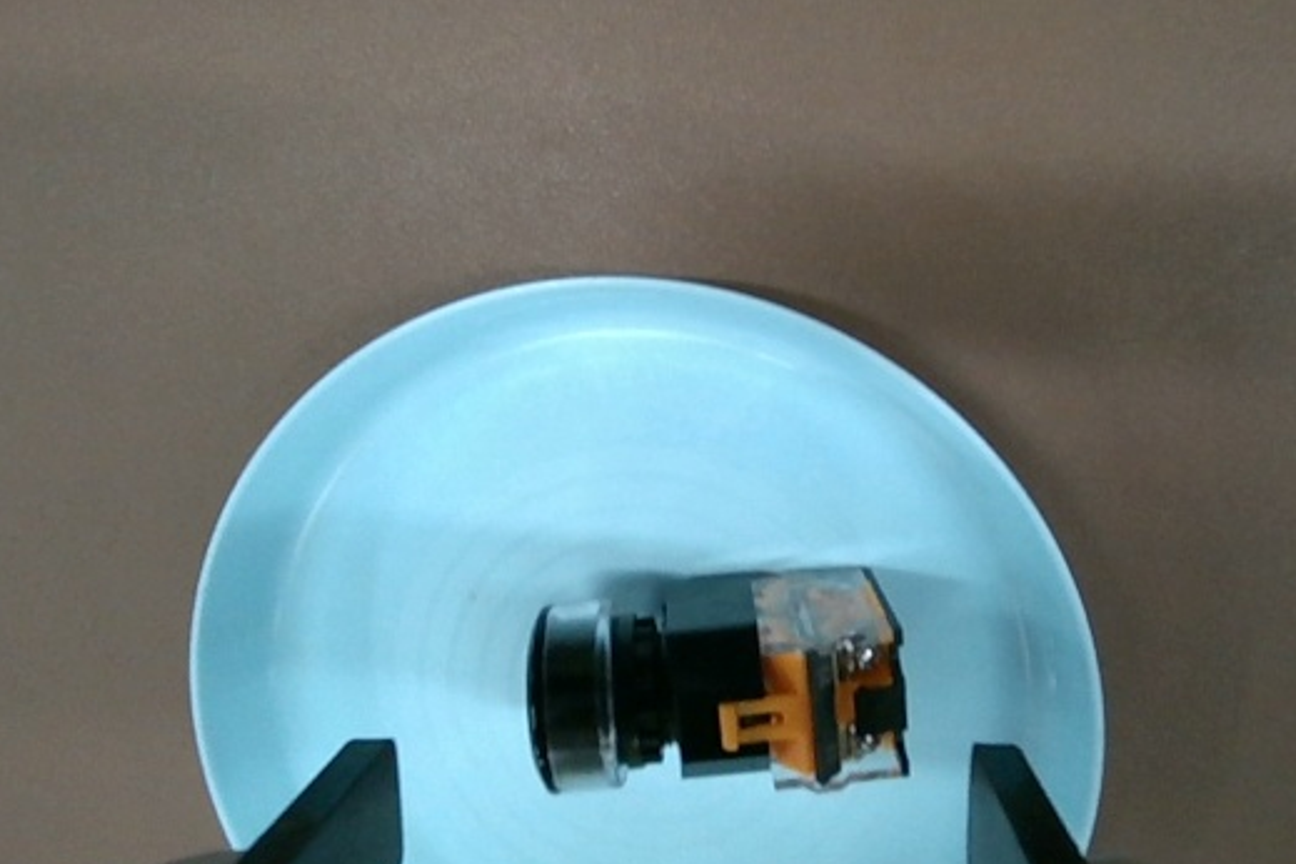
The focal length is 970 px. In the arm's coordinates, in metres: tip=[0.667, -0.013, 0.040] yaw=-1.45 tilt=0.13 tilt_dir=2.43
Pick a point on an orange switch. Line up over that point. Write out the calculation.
Orange switch: pixel (725, 682)
Going straight down, the gripper lands at: (689, 776)
Error right in the picture ≈ 0.006 m
Error up in the picture ≈ 0.016 m
Picture right, in the arm's axes = (cos(yaw), sin(yaw)) = (cos(-1.45), sin(-1.45)) = (0.121, -0.993)
Picture up, in the arm's axes = (-sin(yaw), cos(yaw)) = (0.993, 0.121)
Move = error right * picture right + error up * picture up = 0.006 * (0.121, -0.993) + 0.016 * (0.993, 0.121) = (0.017, -0.004) m
Goal = tip + move = (0.667, -0.013) + (0.017, -0.004) = (0.684, -0.017) m
Length of the move = sqrt(0.017^2 + (-0.004)^2) = 0.017 m
Lined up before moving (within 0.02 m)? 0.017 < 0.02, so yes
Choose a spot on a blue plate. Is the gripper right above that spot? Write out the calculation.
Blue plate: pixel (313, 545)
Going straight down, the gripper lands at: (689, 776)
Error right in the picture ≈ -0.084 m
Error up in the picture ≈ 0.033 m
Picture right, in the arm's axes = (cos(yaw), sin(yaw)) = (cos(-1.45), sin(-1.45)) = (0.121, -0.993)
Picture up, in the arm's axes = (-sin(yaw), cos(yaw)) = (0.993, 0.121)
Move = error right * picture right + error up * picture up = -0.084 * (0.121, -0.993) + 0.033 * (0.993, 0.121) = (0.023, 0.087) m
Goal = tip + move = (0.667, -0.013) + (0.023, 0.087) = (0.690, 0.074) m
Length of the move = sqrt(0.023^2 + 0.087^2) = 0.090 m
Lined up (within 0.02 m)? 0.090 >= 0.02, so no
